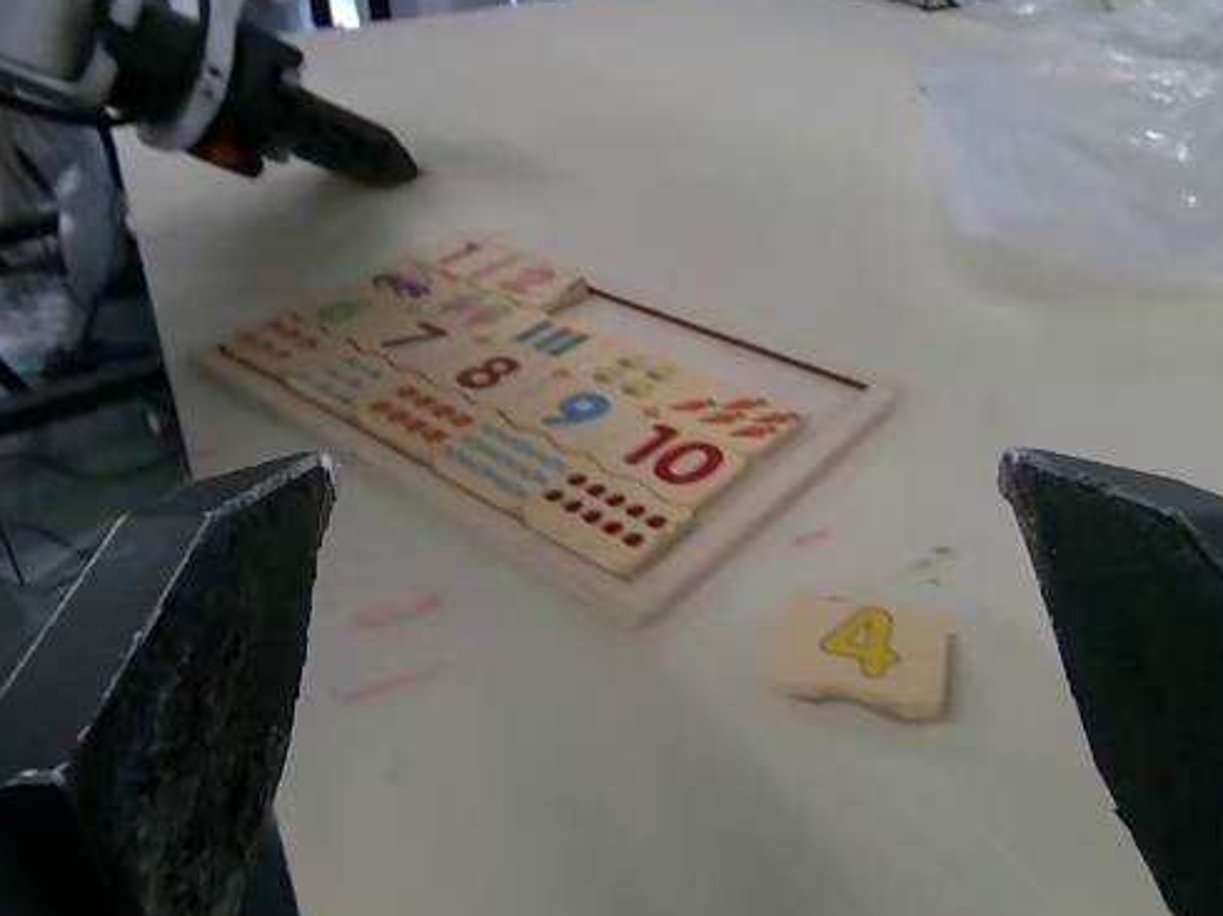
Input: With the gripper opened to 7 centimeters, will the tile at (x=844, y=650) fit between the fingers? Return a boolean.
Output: True
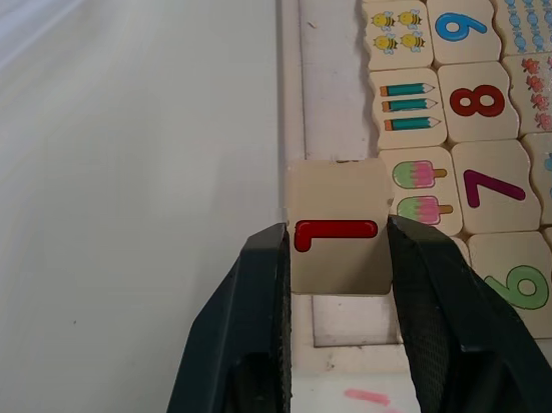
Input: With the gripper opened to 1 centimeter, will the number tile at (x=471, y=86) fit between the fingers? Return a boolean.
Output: False
